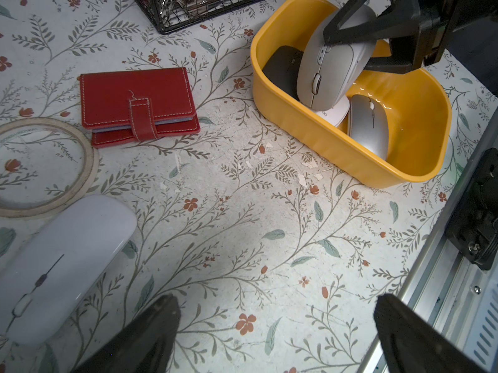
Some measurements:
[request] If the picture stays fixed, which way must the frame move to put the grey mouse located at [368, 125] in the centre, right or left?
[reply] Right
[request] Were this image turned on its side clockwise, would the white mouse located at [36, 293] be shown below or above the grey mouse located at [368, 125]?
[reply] Above
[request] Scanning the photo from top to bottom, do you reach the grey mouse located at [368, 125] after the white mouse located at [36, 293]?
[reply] No
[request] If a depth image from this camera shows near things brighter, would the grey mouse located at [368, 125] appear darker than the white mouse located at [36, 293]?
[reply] Yes
